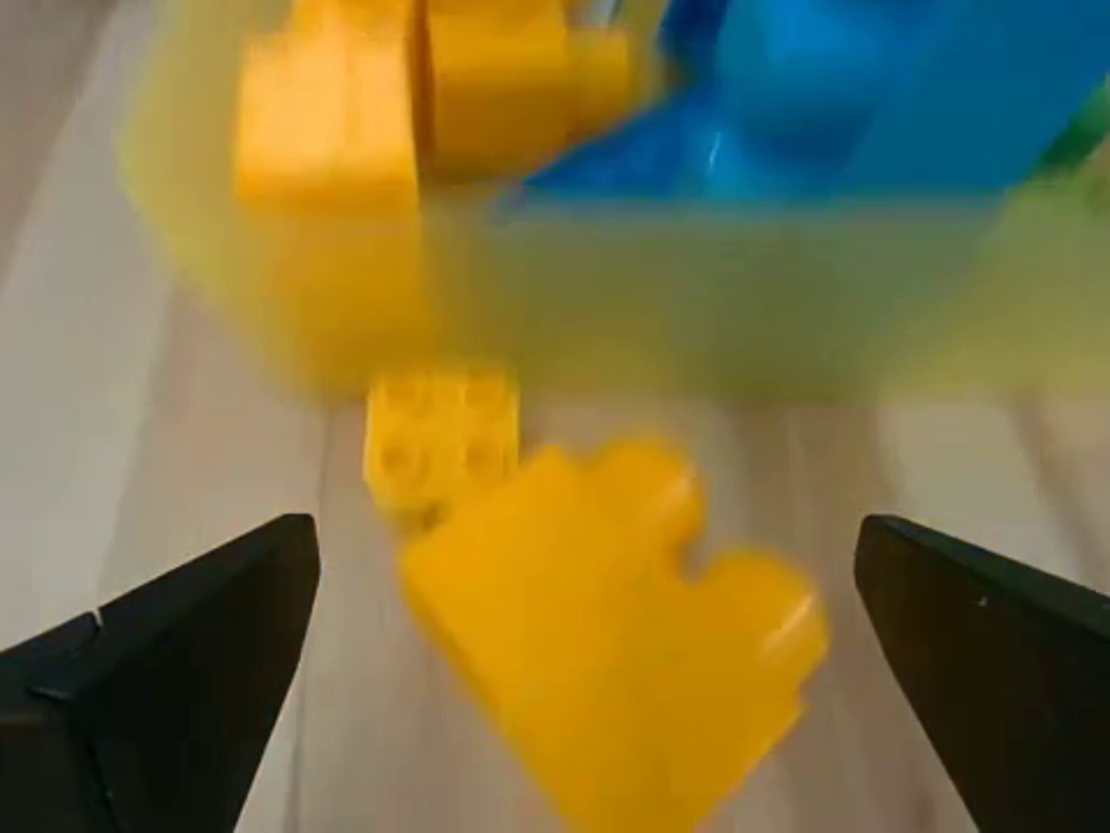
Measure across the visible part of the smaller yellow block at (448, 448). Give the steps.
Physical span ≈ 3.2 cm
Edge pixels: (364, 448), (519, 448)
Span in the image = 519 - 364 = 155 px
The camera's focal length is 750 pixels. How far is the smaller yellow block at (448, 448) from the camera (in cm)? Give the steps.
Depth = focal length × physical span / span in the image = 750 × 3.2 / 155 = 15.5 cm
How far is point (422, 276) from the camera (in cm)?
13.6
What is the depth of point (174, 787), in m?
0.072
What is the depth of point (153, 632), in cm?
6.9
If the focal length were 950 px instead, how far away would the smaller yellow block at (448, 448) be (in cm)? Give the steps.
Depth = focal length × physical span / span in the image = 950 × 3.2 / 155 = 19.6 cm
